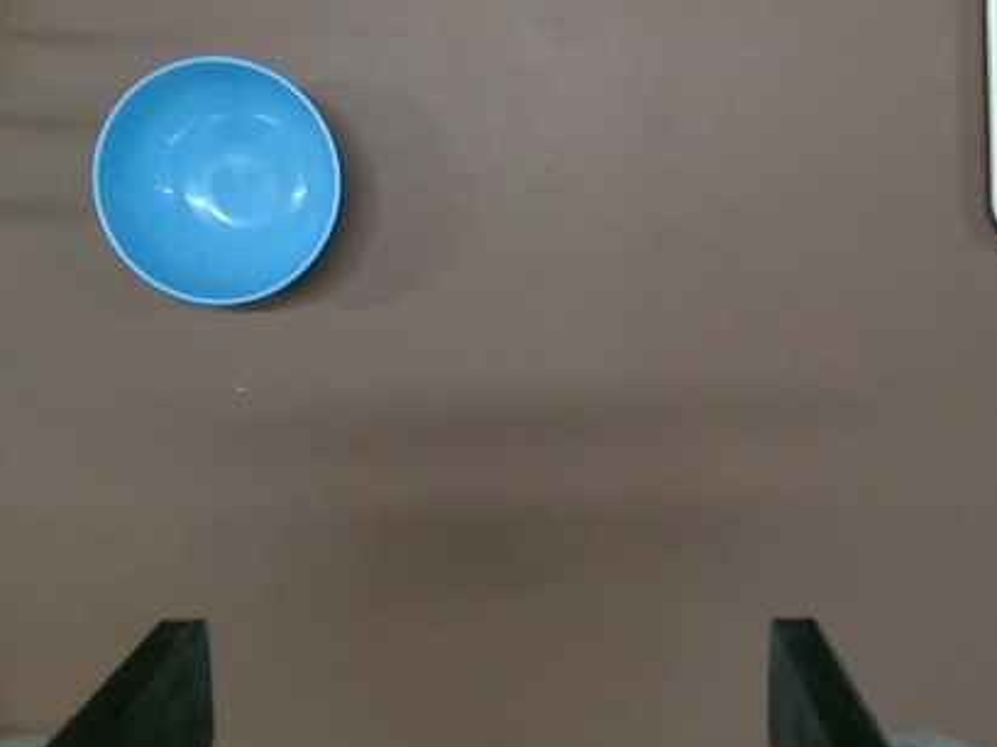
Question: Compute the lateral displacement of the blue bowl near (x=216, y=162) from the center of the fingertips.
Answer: 186 millimetres to the left

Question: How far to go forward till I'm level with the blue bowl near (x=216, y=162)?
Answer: 394 millimetres

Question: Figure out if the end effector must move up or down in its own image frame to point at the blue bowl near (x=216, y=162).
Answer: up

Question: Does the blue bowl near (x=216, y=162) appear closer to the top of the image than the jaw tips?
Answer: yes

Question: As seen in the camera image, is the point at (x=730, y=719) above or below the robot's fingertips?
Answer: below

